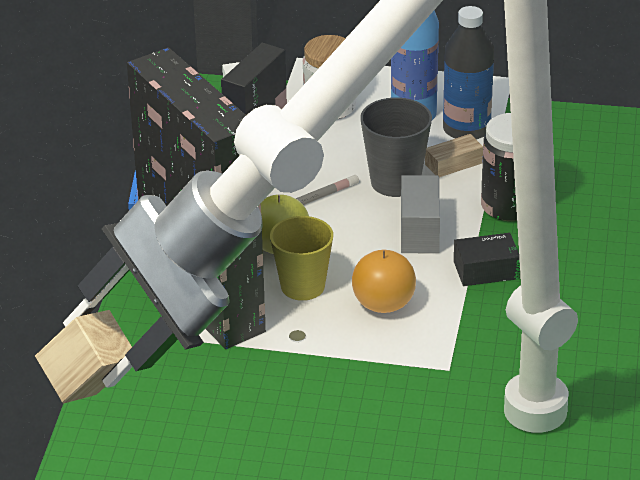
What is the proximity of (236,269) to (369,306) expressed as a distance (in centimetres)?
17.6

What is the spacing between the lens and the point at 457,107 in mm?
2720

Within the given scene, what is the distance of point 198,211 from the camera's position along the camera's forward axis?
1780mm

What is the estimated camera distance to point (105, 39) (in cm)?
440.2

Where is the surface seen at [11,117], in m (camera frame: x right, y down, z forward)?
(-0.603, -0.239, 4.185)

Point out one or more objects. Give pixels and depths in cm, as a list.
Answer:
- cup (302, 255): 244.3 cm
- bottle (468, 77): 268.8 cm

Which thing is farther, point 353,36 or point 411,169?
point 411,169

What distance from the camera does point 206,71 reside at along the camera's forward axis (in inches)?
167.55

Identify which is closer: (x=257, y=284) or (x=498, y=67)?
(x=257, y=284)

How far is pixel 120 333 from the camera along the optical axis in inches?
75.41

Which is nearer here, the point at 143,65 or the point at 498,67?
the point at 143,65

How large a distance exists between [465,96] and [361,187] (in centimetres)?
17.9

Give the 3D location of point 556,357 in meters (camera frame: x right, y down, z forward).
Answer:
(0.252, 0.125, 2.278)

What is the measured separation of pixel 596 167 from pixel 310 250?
0.41 metres

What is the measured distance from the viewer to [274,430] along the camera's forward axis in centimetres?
232.5

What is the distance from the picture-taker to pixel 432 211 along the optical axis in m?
2.54

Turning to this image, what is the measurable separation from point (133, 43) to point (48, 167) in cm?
44.9

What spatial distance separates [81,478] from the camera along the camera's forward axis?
7.450 ft
